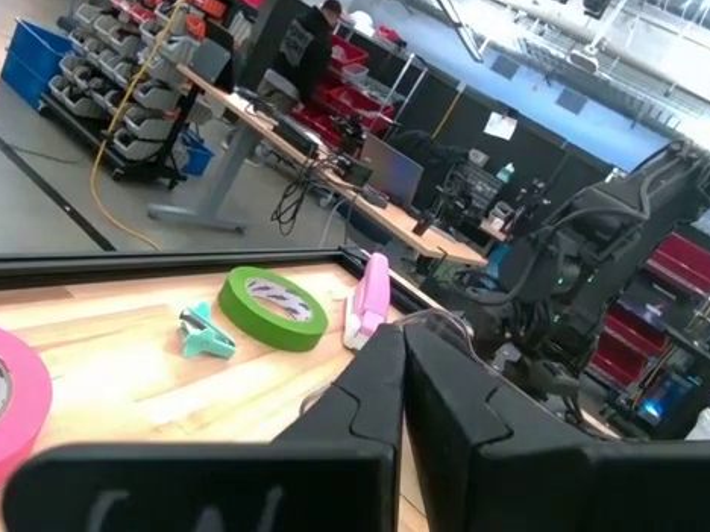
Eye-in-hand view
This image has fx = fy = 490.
**Question:** how far is the small clip located at (207, 340) away from the gripper tips
**Answer:** approximately 33.7 centimeters

